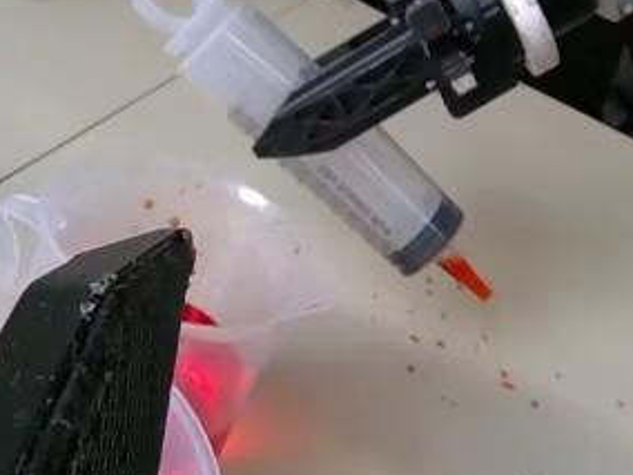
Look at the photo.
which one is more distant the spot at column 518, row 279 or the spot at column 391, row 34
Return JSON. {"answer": "spot at column 518, row 279"}
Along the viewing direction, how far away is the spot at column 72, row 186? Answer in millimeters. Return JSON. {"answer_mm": 259}
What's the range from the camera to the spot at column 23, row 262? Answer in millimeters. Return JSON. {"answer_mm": 251}
